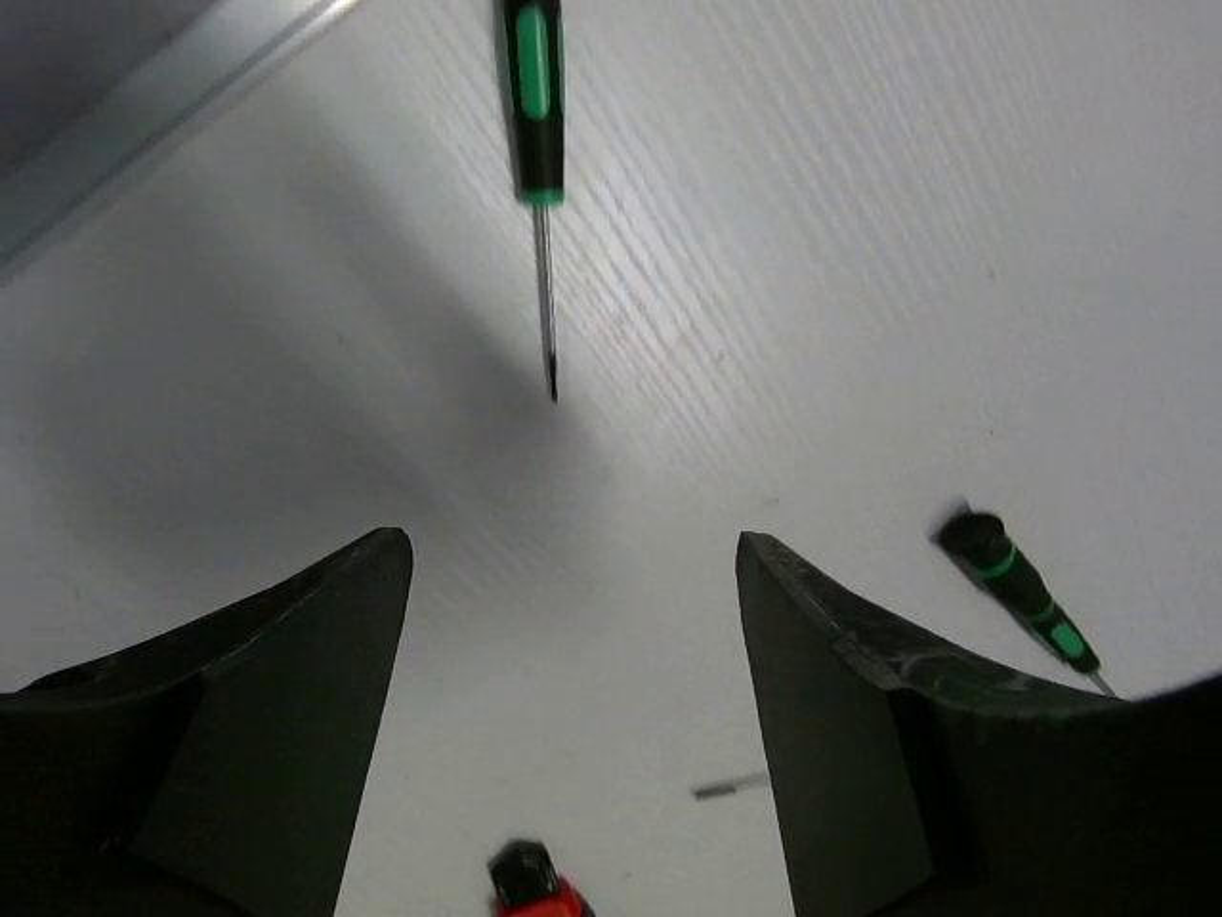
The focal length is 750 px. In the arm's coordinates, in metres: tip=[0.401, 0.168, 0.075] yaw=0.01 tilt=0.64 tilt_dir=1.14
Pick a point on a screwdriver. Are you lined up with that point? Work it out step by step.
Screwdriver: at (541, 85)
Going straight down, the gripper lands at: (511, 462)
Gap right in the picture ~ 0.007 m
Gap up in the picture ~ 0.092 m
Picture right, in the arm's axes = (cos(yaw), sin(yaw)) = (cos(0.01), sin(0.01)) = (1.000, 0.010)
Picture up, in the arm's axes = (-sin(yaw), cos(yaw)) = (-0.010, 1.000)
Move = gap right * picture right + gap up * picture up = 0.007 * (1.000, 0.010) + 0.092 * (-0.010, 1.000) = (0.006, 0.092) m
New position = tip + move = (0.401, 0.168) + (0.006, 0.092) = (0.407, 0.260) m
Distance to move = sqrt(0.006**2 + 0.092**2) = 0.092 m
Lined up (within 0.02 m)? 0.092 >= 0.02, so no
